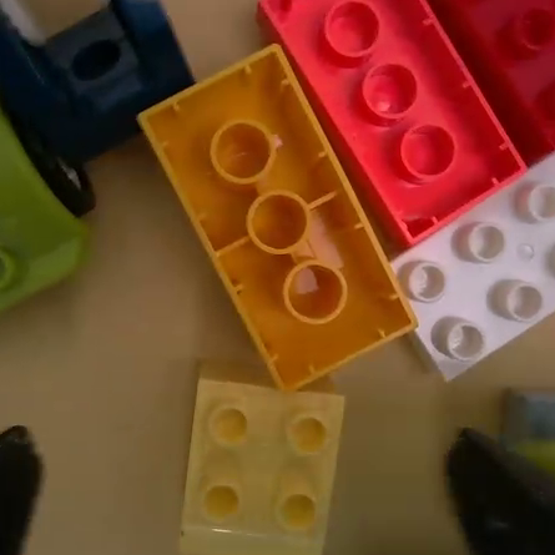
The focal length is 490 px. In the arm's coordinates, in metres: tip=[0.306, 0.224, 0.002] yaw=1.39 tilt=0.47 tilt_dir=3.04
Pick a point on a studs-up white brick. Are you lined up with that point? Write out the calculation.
Studs-up white brick: at (539, 256)
Going straight down, the gripper lands at: (242, 439)
Error right in the image ≈ 0.070 m
Error up in the image ≈ 0.040 m
Image right, in the arm's axes = (cos(yaw), sin(yaw)) = (cos(1.39), sin(1.39)) = (0.180, 0.984)
Image up, in the arm's axes = (-sin(yaw), cos(yaw)) = (-0.984, 0.180)
Move = error right · image right + error up · image up = 0.070 · (0.180, 0.984) + 0.040 · (-0.984, 0.180) = (-0.027, 0.076) m
Goal = tip + move = (0.306, 0.224) + (-0.027, 0.076) = (0.279, 0.300) m
Distance to move = √((-0.027)² + 0.076²) = 0.081 m
Lined up (within 0.02 m)? 0.081 ≥ 0.02, so no
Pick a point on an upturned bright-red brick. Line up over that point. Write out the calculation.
Upturned bright-red brick: at (367, 80)
Going straight down, the gripper lands at: (242, 439)
Error right in the image ≈ 0.029 m
Error up in the image ≈ 0.081 m
Image right, in the arm's axes = (cos(yaw), sin(yaw)) = (cos(1.39), sin(1.39)) = (0.180, 0.984)
Image up, in the arm's axes = (-sin(yaw), cos(yaw)) = (-0.984, 0.180)
Move = error right · image right + error up · image up = 0.029 · (0.180, 0.984) + 0.081 · (-0.984, 0.180) = (-0.074, 0.043) m
Goal = tip + move = (0.306, 0.224) + (-0.074, 0.043) = (0.232, 0.267) m
Distance to move = √((-0.074)² + 0.043²) = 0.086 m
Already lined up (within 0.02 m)? 0.086 ≥ 0.02, so no
